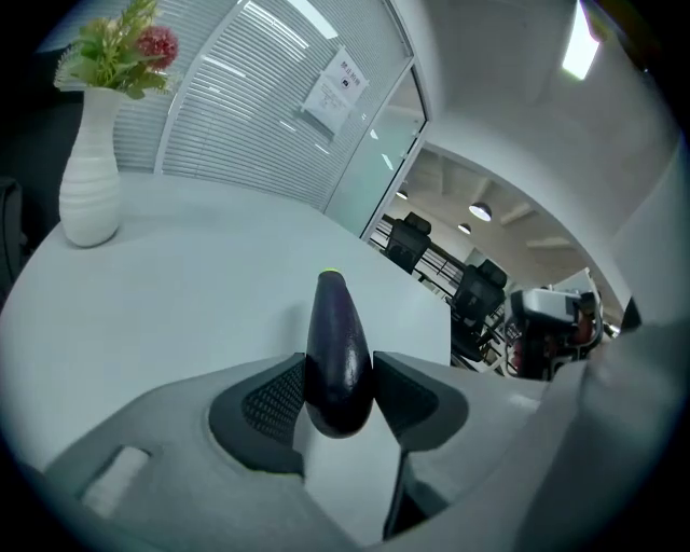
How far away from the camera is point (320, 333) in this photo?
11.4 centimetres

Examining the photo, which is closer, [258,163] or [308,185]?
[258,163]

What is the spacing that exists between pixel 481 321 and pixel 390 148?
6.740 feet

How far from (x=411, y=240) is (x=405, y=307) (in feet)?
5.453

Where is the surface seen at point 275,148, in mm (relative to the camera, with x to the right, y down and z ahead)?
(-358, -659, 689)

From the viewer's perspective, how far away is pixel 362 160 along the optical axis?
4.102ft

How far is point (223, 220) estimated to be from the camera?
33.3 centimetres

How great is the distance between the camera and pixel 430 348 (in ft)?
0.949

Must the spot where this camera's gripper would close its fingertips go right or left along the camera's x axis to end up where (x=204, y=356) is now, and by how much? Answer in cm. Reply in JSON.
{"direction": "left", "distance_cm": 13.5}

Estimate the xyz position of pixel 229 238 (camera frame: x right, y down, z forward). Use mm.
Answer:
(-231, -71, 284)

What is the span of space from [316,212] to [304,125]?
1.692ft

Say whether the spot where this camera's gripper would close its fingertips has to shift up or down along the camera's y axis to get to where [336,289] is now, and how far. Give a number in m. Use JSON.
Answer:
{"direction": "up", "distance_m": 0.040}

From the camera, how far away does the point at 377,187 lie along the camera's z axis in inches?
67.80

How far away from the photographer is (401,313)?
362 millimetres

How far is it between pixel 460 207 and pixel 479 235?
3.399 feet

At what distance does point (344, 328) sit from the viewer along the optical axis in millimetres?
115

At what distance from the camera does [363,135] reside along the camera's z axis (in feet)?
3.469

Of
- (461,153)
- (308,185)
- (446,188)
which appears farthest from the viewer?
(446,188)

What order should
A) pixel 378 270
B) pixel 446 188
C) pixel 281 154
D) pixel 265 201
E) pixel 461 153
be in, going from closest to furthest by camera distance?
1. pixel 378 270
2. pixel 265 201
3. pixel 281 154
4. pixel 461 153
5. pixel 446 188

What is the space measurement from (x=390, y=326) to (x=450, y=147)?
2.428 metres

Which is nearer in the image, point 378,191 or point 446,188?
point 378,191

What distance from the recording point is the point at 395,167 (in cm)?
173.9

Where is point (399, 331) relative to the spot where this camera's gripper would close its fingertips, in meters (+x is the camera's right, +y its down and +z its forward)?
(0.099, 0.057, 0.185)

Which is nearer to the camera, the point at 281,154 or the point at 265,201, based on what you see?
the point at 265,201

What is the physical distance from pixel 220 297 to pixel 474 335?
1841 mm

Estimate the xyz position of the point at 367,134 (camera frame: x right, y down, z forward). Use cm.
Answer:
(18.6, -113.5, 107.3)

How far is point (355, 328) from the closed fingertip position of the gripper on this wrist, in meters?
0.015
